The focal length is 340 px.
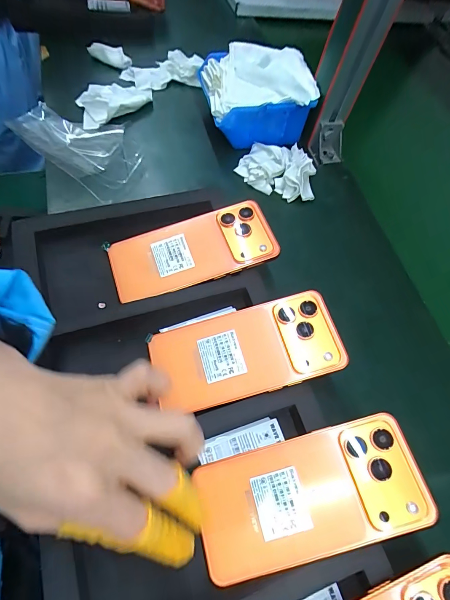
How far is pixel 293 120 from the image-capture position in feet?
1.446

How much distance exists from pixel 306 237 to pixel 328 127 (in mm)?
156

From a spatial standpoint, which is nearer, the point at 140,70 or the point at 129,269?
the point at 129,269

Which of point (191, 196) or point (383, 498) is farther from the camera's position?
point (191, 196)

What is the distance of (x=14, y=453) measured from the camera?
0.509ft

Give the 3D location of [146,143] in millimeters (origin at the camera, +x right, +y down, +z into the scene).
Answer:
(-103, -208, 445)

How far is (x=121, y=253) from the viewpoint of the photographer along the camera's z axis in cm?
33.9

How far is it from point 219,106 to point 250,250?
0.687 ft

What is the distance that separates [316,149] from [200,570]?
1.557ft

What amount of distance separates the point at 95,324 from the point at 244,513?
19.4 cm

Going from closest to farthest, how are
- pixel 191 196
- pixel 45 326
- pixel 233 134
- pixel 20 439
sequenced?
pixel 20 439
pixel 45 326
pixel 191 196
pixel 233 134

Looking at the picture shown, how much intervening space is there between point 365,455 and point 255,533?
3.86 inches

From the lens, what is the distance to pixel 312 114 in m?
0.438

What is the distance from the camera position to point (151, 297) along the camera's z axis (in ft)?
1.033

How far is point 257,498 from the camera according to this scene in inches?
9.73

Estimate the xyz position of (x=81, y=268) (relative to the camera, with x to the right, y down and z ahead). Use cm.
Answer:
(-14.3, -3.1, 33.4)

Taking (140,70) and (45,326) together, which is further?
(140,70)

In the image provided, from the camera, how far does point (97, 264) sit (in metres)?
0.339

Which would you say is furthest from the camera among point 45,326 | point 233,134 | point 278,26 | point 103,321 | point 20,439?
point 278,26

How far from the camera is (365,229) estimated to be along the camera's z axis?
1.343 feet

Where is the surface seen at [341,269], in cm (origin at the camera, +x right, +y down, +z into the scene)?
(13.8, -3.6, 39.9)

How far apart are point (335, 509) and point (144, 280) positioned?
24.4cm

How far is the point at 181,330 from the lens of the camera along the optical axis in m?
0.308
